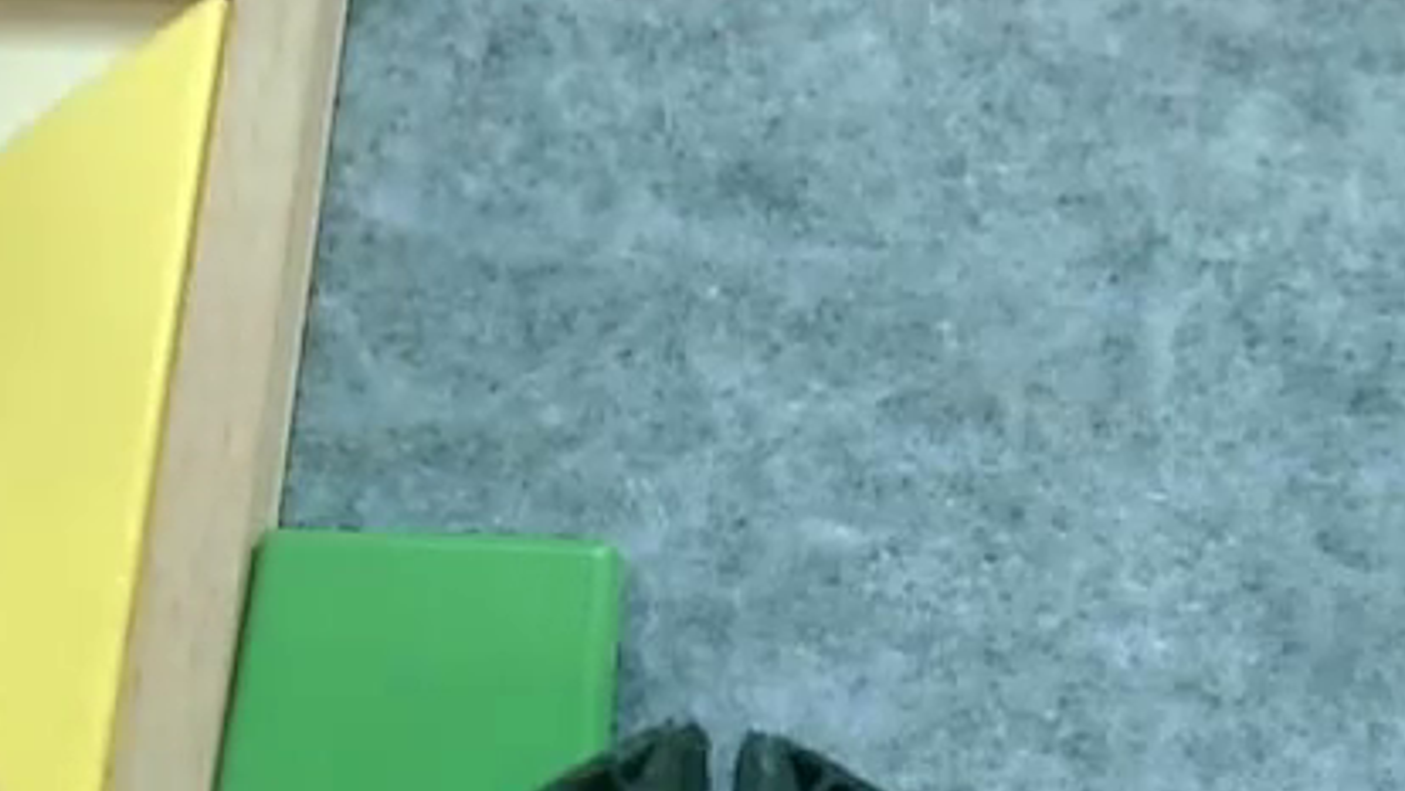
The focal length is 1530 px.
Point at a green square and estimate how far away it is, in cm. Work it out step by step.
Position in the image: (412, 711)
Endpoints: (232, 712), (612, 728)
Apparent size = √((612 − 232)² + (728 − 712)²) = 380 px
Physical size ≈ 3.6 cm
Depth = focal length × physical size ÷ apparent size = 1530 × 3.6 ÷ 380 = 14.5 cm
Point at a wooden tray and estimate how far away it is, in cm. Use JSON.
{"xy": [293, 174], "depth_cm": 16.5}
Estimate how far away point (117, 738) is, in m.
0.144
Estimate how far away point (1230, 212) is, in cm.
17.0
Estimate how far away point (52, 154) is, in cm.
16.1
